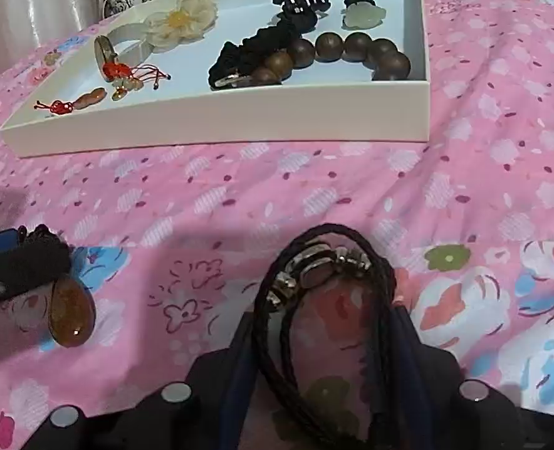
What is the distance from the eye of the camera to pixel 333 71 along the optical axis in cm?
23.1

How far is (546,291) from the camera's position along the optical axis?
0.11 m

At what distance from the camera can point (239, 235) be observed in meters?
0.16

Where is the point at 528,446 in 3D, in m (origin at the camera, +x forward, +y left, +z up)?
(0.057, -0.050, -0.047)

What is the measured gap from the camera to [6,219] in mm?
226

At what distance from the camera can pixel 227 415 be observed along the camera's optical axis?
0.259 ft

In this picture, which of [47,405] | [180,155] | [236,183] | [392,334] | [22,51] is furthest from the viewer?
[22,51]

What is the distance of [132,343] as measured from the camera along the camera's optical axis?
140mm

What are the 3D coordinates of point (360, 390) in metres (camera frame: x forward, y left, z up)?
(0.109, -0.024, -0.051)

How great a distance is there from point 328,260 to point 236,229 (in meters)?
0.05

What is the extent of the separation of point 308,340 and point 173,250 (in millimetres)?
74

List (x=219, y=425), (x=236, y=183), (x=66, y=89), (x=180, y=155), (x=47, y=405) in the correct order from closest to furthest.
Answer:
(x=219, y=425)
(x=47, y=405)
(x=236, y=183)
(x=180, y=155)
(x=66, y=89)

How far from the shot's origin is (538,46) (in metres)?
0.20

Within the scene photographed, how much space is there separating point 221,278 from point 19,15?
0.77m

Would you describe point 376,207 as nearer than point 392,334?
No

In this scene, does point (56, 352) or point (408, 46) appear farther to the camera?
point (408, 46)

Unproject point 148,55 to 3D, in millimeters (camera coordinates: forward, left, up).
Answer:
(337, 129, 163)

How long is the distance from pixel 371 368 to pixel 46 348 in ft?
0.46

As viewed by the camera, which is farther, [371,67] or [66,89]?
[66,89]

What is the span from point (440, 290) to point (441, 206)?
39mm

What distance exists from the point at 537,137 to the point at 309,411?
0.521 feet

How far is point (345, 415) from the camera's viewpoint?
0.343 ft

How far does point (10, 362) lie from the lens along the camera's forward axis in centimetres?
14.5
